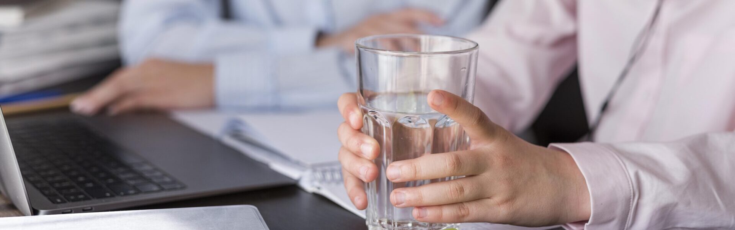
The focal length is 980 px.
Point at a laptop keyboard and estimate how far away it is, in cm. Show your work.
Pixel: (81, 163)
Edge pixels: (13, 145), (183, 186)
Size in pixels = √((183 − 13)² + (186 − 145)²) = 175 px
Actual size ≈ 15.4 cm
Depth = focal length × actual size / size in pixels = 980 × 15.4 / 175 = 86.2 cm
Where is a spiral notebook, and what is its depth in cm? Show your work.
Pixel: (285, 145)
Edge pixels: (174, 113), (364, 211)
Size in pixels = √((364 − 174)² + (211 − 113)²) = 214 px
Actual size ≈ 20.6 cm
Depth = focal length × actual size / size in pixels = 980 × 20.6 / 214 = 94.3 cm
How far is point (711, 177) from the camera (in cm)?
74.1
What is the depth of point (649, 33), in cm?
99.1
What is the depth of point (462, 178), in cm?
69.4
